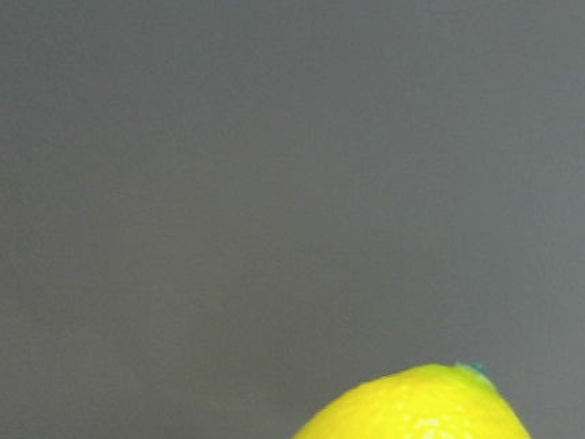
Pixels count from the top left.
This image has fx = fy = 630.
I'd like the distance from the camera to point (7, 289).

6.3 in

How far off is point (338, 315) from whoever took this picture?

8.2 in

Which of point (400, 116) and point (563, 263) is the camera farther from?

point (563, 263)

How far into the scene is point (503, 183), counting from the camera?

9.5 in

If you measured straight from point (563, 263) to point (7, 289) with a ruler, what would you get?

8.4 in

